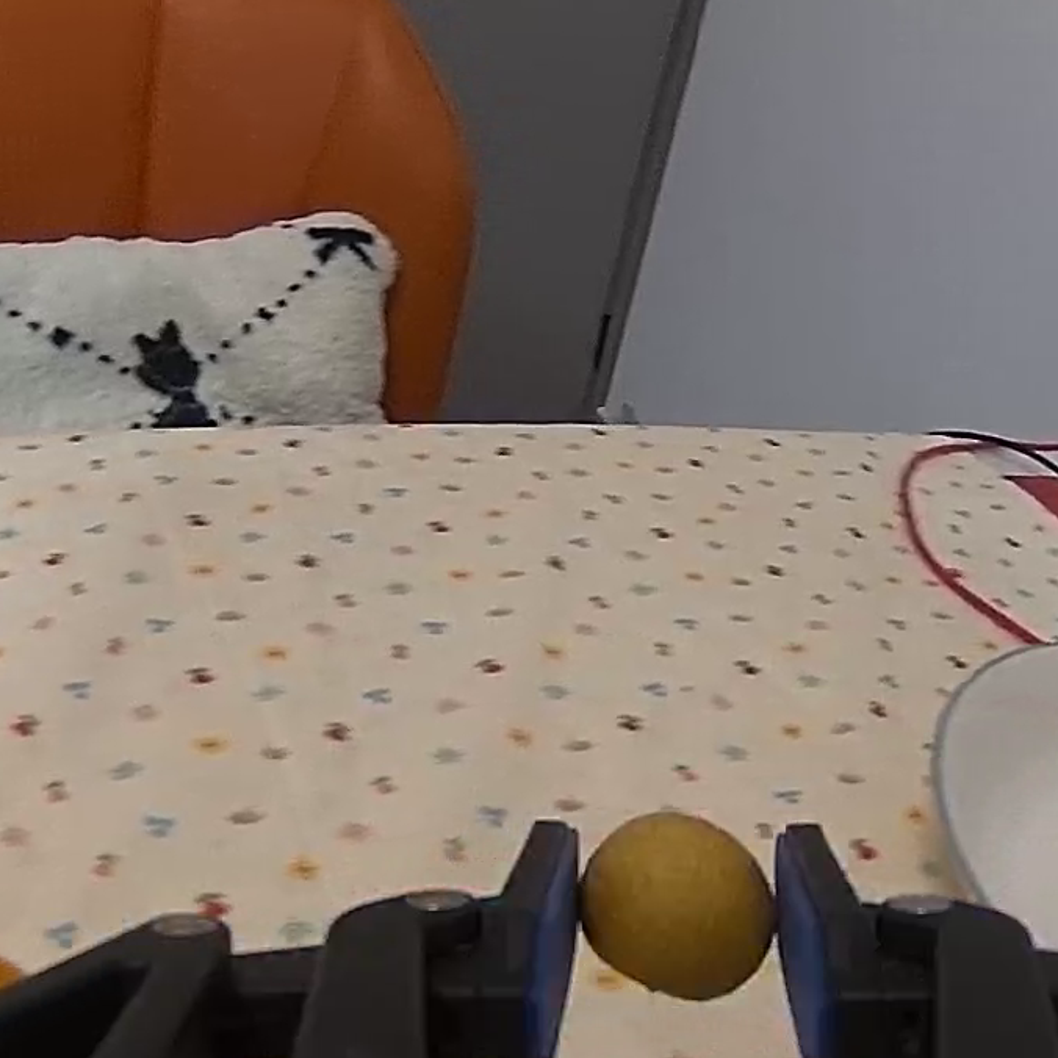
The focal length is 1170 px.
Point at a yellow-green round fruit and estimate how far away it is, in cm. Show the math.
Pixel: (676, 911)
Edge pixels: (639, 983), (717, 828)
Apparent span = √((717 − 639)² + (983 − 828)²) = 174 px
Actual span ≈ 2.2 cm
Depth = focal length × actual span / apparent span = 1170 × 2.2 / 174 = 14.8 cm
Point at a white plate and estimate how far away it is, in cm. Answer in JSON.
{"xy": [1032, 847], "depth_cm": 33.0}
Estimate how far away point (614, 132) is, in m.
1.871
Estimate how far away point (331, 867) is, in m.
0.273
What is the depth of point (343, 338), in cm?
76.6
